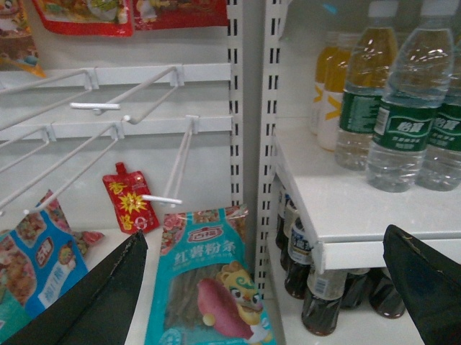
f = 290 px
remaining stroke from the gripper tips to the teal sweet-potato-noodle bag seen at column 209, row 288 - 25.1 centimetres
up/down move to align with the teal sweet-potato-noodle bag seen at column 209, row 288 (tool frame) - Down by 33.6 centimetres
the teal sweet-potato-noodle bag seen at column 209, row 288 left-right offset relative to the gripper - Left by 5.1 centimetres
